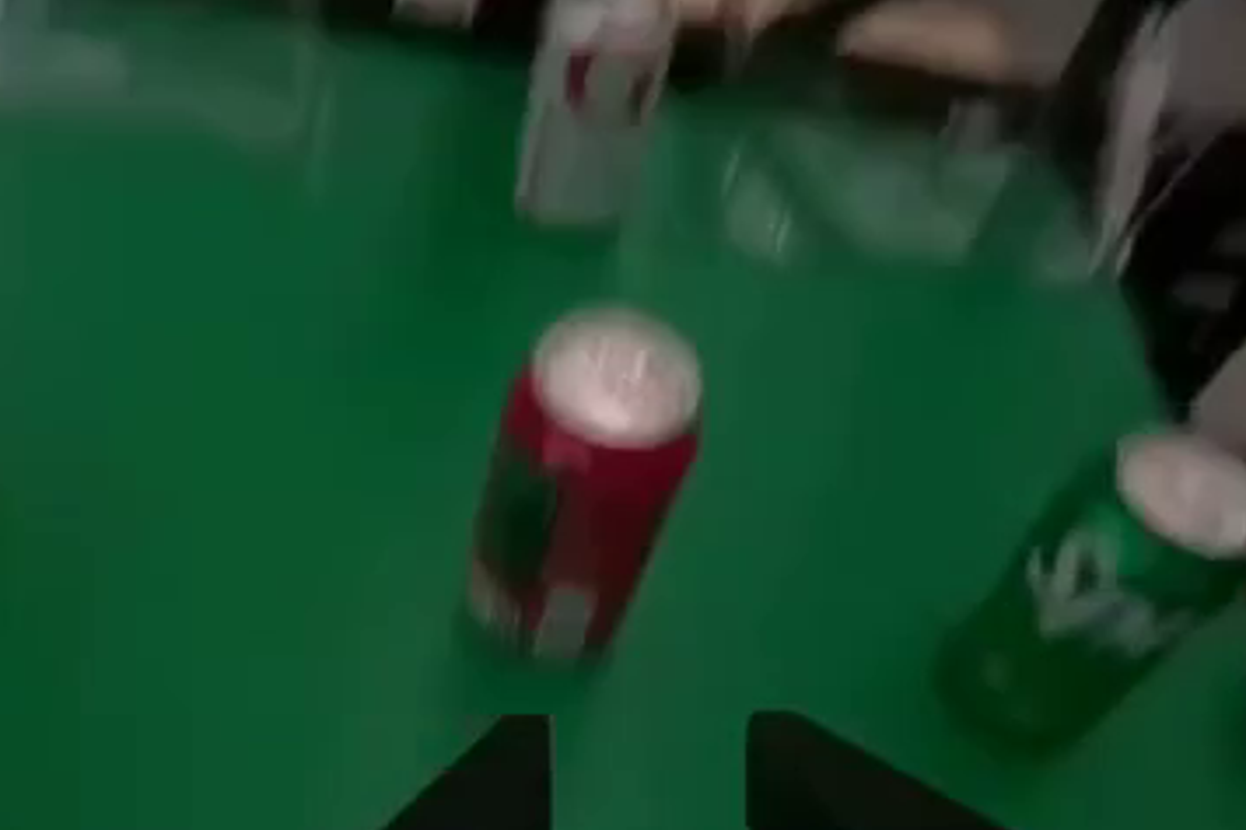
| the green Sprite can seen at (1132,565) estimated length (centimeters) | 13.6 |
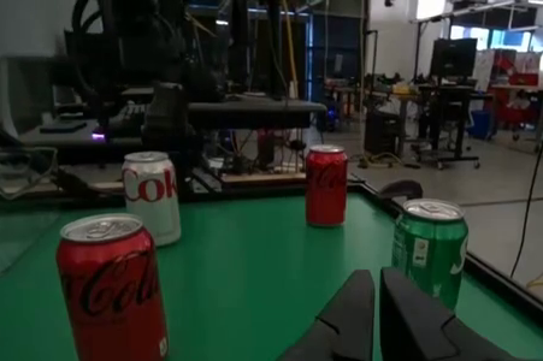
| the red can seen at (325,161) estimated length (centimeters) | 12.1 |
